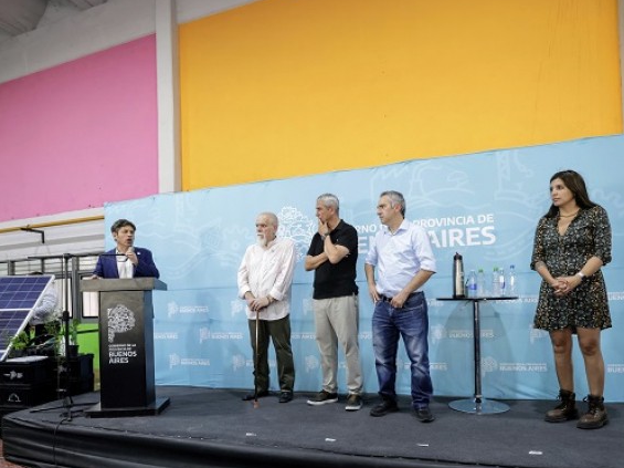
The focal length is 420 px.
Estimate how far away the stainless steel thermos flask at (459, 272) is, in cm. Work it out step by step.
Opposite edges: (458, 252), (459, 298)
Actual span ≈ 33.0 cm
Span in pixels = sqrt((459 - 458)^2 + (298 - 252)^2) = 46 px
Depth = focal length * actual span / span in pixels = 420 * 33.0 / 46 = 301.3 cm
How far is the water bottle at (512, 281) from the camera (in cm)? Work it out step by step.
Opposite edges: (512, 264), (512, 295)
Actual span ≈ 24.3 cm
Span in pixels = 295 - 264 = 31 px
Depth = focal length * actual span / span in pixels = 420 * 24.3 / 31 = 329.2 cm
